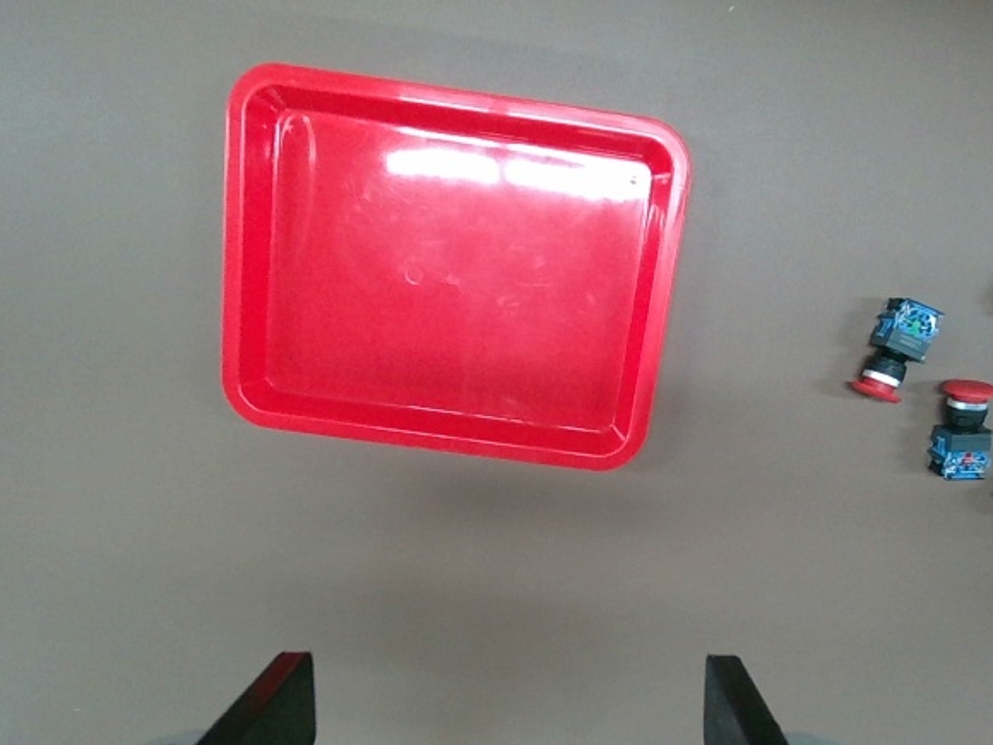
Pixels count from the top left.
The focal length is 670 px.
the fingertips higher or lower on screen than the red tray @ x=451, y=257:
lower
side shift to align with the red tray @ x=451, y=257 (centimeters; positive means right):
-7.0
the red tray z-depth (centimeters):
51.5
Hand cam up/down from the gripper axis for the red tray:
up
